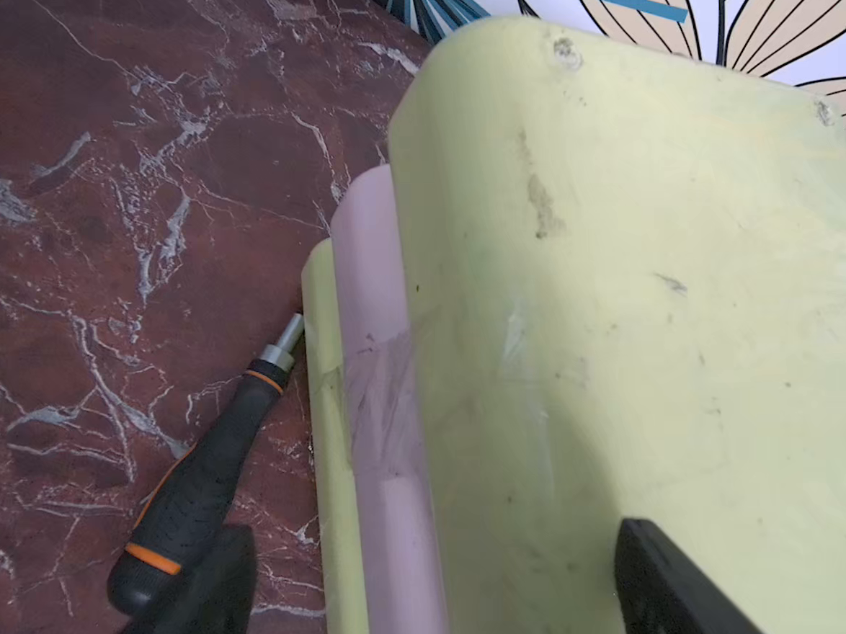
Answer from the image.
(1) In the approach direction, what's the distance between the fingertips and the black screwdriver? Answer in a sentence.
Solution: Along the gripper's pointing direction, the black screwdriver lies ahead of the fingertips by 111 millimeters.
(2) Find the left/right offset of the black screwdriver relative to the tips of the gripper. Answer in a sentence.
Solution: In the left-right direction, the black screwdriver is displaced from the claw by 113 millimeters to the left.
